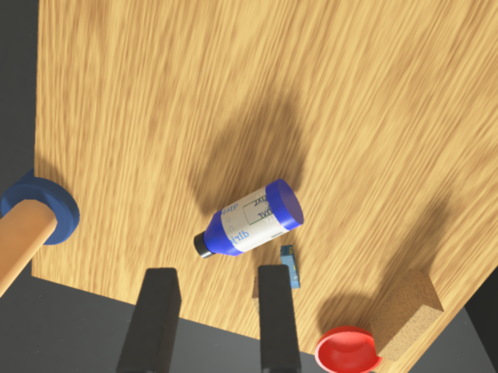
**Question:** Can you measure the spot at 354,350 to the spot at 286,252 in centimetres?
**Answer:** 21.1

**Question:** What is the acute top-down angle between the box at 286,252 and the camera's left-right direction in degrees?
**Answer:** 76

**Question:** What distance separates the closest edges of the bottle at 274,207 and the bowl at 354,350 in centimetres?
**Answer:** 18.0

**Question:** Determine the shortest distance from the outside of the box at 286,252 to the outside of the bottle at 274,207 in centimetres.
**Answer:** 3.7

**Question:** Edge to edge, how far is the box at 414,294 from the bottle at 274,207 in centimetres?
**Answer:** 16.0

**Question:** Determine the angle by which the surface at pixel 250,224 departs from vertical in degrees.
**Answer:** 68

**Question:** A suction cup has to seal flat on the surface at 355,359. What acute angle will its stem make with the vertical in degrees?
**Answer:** 45

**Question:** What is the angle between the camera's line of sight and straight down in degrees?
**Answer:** 31

